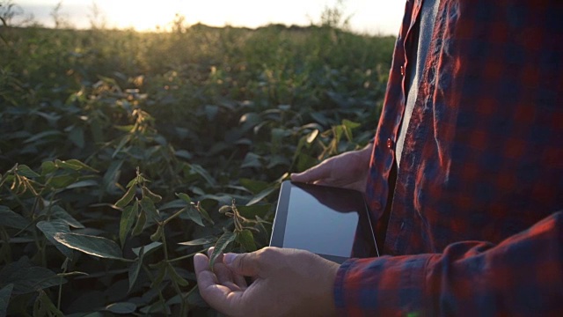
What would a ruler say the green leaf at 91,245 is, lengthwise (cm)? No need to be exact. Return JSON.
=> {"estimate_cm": 10}
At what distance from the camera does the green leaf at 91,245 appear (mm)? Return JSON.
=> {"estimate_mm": 1392}
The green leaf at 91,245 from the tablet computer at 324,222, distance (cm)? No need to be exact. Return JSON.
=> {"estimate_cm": 40}
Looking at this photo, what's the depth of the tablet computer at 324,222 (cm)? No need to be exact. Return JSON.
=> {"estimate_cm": 160}
